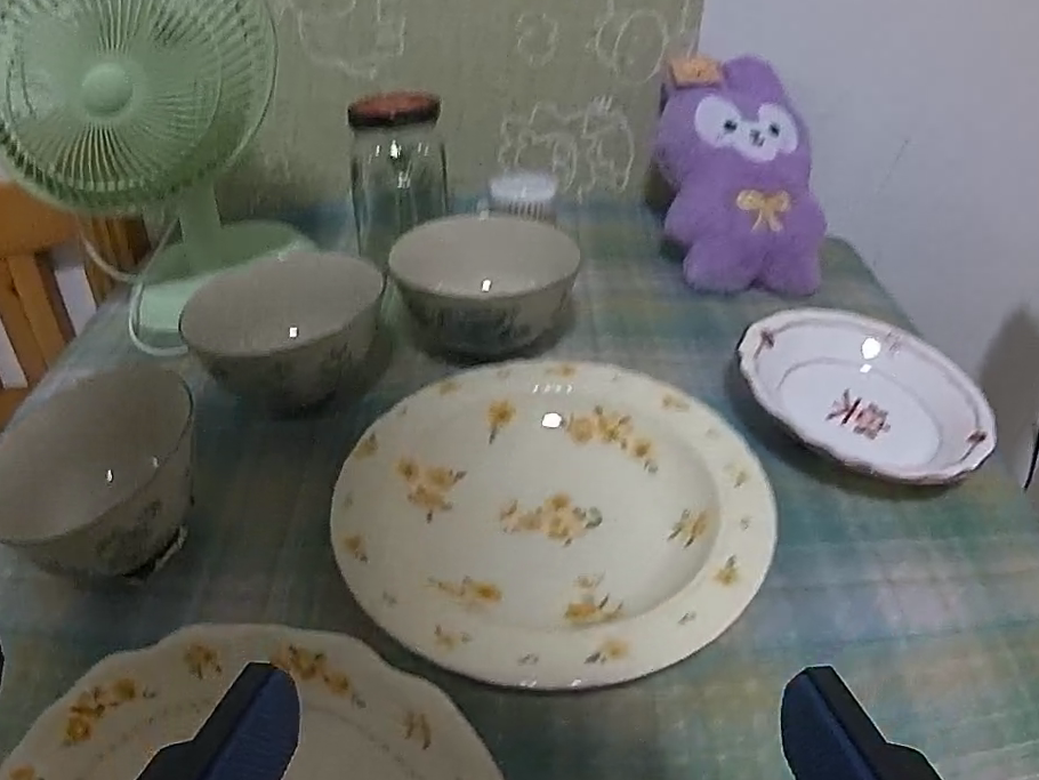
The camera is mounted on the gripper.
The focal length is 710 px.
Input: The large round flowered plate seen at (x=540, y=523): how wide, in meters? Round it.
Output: 0.20 meters
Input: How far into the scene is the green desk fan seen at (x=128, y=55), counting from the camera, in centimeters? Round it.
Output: 31 centimeters
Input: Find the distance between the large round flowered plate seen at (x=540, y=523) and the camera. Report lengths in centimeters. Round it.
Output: 35 centimeters
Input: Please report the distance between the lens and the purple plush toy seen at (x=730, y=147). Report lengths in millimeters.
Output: 497 millimeters
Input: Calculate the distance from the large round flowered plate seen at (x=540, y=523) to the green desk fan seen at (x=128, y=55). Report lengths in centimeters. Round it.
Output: 37 centimeters
